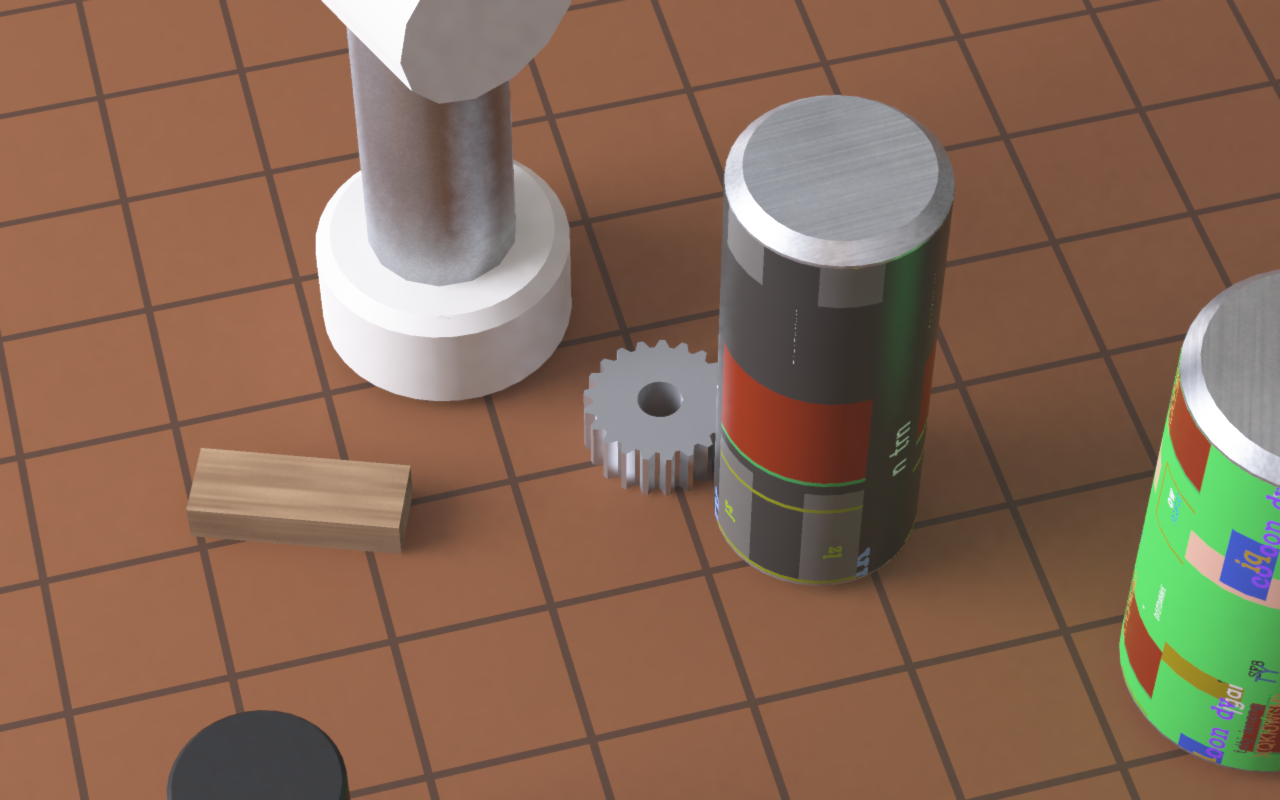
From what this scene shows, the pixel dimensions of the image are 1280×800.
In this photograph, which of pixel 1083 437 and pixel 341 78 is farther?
pixel 341 78

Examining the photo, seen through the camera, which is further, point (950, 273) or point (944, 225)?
point (950, 273)

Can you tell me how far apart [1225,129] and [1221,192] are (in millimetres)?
25

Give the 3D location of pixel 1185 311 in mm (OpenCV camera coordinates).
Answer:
(150, -24, 879)

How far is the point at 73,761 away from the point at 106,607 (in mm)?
46

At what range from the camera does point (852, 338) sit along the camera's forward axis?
73.8cm

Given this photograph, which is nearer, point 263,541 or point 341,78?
point 263,541

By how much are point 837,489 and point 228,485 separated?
16.1cm

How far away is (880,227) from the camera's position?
72.0cm

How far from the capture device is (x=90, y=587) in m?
0.822

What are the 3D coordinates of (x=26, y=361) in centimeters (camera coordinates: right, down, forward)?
(-16.7, -1.0, 86.8)

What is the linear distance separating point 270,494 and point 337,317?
0.054m

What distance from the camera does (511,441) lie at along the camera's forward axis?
2.791 feet

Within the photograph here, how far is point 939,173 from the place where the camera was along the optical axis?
73.0 centimetres

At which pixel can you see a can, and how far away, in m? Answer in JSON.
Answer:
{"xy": [827, 334], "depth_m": 0.737}

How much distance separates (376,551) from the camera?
0.828 m

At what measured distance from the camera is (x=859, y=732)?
2.607 feet

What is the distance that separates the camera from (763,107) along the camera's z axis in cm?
92.6
